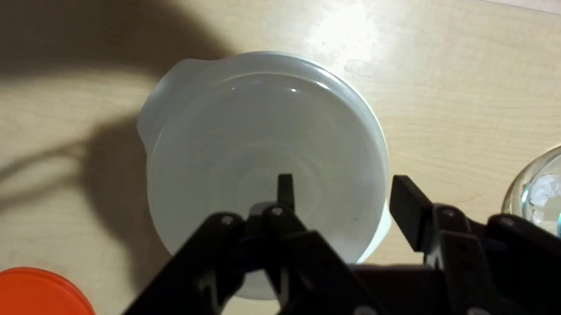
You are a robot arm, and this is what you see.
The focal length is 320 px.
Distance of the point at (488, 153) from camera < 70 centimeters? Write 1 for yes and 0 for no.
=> 1
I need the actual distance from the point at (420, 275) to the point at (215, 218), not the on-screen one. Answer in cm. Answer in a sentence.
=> The point at (420, 275) and the point at (215, 218) sit about 7.0 centimeters from each other.
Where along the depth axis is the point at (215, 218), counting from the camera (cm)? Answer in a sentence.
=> The range from the camera to the point at (215, 218) is 11.7 centimeters.
